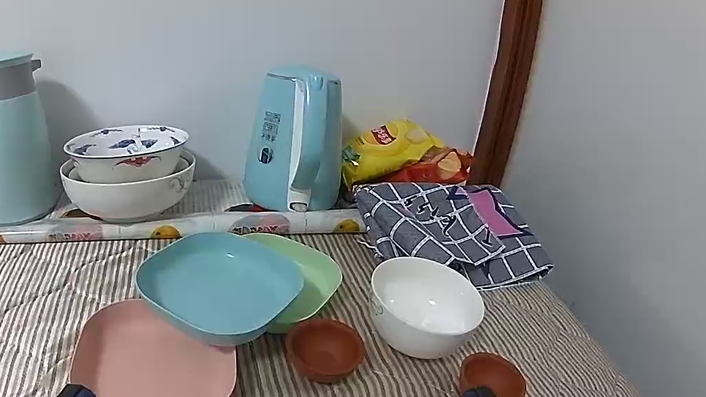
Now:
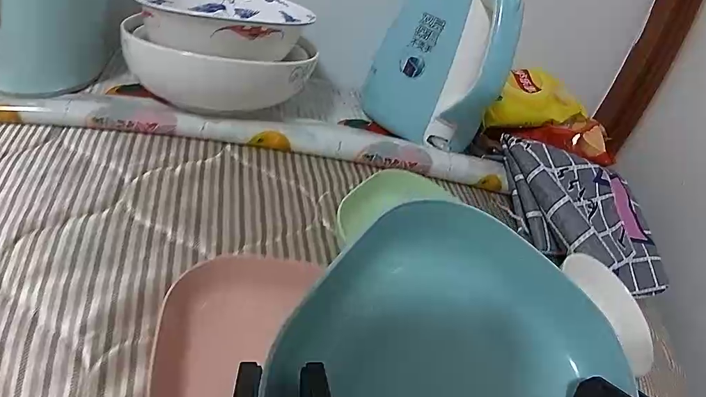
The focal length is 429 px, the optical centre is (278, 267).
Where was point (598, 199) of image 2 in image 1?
[455, 212]
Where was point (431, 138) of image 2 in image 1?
[292, 205]
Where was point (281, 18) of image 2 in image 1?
[169, 143]
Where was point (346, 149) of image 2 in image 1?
[219, 227]
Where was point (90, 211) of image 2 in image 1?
[50, 291]
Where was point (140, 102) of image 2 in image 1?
[80, 220]
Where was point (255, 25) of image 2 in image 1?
[139, 156]
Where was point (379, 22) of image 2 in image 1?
[252, 124]
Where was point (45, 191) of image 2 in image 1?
[22, 283]
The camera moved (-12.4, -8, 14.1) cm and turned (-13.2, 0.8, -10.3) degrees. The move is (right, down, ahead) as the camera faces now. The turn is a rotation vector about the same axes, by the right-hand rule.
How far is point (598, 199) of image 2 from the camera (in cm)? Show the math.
In image 1: (455, 212)
Lens distortion: too large to triangulate
Depth ≈ 41.6 cm
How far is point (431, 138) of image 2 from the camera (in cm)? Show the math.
In image 1: (292, 205)
Lens distortion: too large to triangulate
Depth ≈ 42.0 cm
